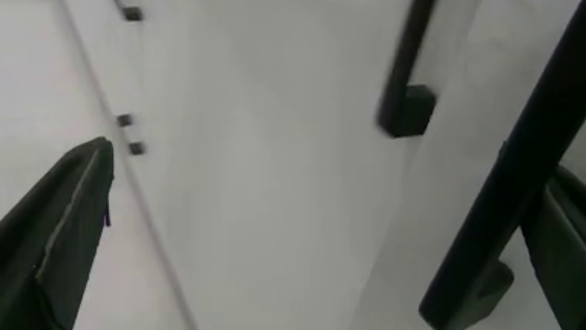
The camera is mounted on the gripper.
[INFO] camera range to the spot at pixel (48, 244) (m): 0.086
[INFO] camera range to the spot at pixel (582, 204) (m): 0.101
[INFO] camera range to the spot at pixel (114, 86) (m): 0.905
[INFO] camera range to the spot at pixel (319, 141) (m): 0.298
